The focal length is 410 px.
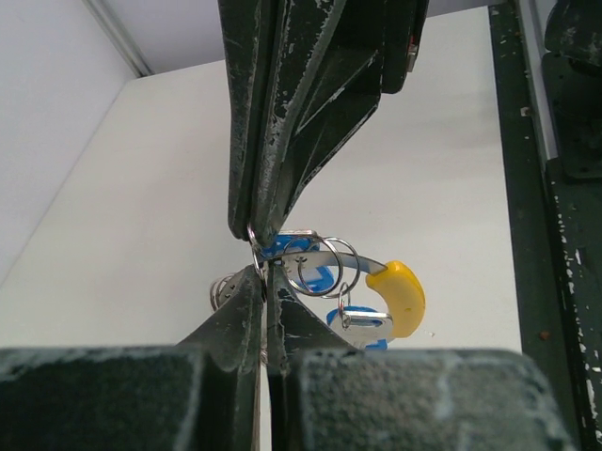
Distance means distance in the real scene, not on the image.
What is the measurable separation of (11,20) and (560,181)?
80.5 cm

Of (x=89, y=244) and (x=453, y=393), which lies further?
(x=89, y=244)

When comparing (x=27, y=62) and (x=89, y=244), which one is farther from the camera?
(x=27, y=62)

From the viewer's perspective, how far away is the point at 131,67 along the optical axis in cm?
87.1

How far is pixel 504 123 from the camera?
0.494 meters

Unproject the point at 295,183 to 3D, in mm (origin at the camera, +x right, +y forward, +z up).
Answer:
(-2, 148, 15)

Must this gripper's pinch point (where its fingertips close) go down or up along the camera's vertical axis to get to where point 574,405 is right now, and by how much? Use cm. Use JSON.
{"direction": "down", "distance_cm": 12.1}

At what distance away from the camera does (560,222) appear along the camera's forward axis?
395 mm

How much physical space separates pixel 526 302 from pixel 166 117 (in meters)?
0.625

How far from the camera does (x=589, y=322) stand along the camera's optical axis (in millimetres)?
341

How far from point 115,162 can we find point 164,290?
1.050ft

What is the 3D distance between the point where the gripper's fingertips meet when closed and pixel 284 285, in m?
0.027

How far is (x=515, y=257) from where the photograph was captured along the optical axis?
0.400m

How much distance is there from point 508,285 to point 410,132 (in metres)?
0.227

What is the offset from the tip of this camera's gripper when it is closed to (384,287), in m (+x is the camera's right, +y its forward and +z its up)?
(0.047, 0.022, -0.007)

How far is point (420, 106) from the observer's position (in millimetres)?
543

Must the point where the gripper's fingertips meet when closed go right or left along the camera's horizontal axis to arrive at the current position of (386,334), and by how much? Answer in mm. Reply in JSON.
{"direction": "right", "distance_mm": 50}

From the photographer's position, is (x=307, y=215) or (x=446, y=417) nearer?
(x=446, y=417)

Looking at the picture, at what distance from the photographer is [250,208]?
0.135 meters

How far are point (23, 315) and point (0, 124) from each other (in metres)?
0.304

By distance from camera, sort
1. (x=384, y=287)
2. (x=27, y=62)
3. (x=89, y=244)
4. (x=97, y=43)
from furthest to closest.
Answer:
(x=97, y=43), (x=27, y=62), (x=89, y=244), (x=384, y=287)

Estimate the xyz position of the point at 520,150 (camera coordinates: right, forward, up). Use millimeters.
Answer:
(243, 467, 83)

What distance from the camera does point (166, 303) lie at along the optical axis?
19.10 inches

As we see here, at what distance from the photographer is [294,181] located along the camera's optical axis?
0.148 metres

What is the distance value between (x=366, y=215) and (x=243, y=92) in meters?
0.360

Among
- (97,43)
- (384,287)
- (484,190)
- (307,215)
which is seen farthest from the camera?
(97,43)

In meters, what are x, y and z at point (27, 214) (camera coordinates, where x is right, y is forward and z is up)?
(-0.459, 0.645, 0.018)
